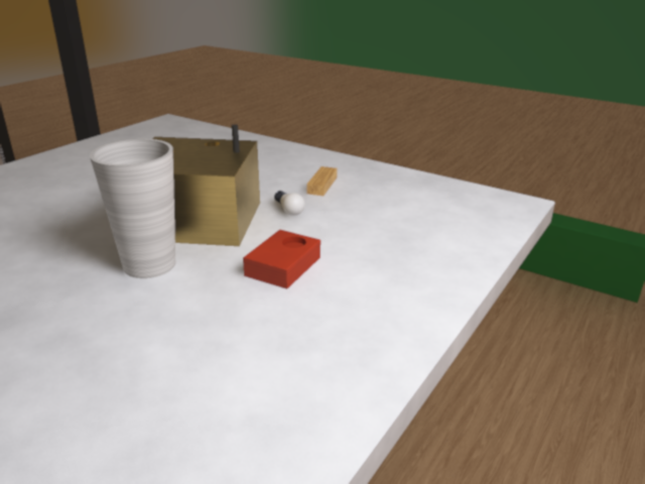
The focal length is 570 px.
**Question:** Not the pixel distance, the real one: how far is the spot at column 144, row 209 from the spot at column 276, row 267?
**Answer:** about 12.4cm

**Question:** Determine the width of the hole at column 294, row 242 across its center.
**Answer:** about 2.3cm

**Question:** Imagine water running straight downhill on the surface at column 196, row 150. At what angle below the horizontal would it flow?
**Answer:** about 0 degrees

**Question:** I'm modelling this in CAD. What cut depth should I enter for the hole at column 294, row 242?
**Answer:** about 0.7cm

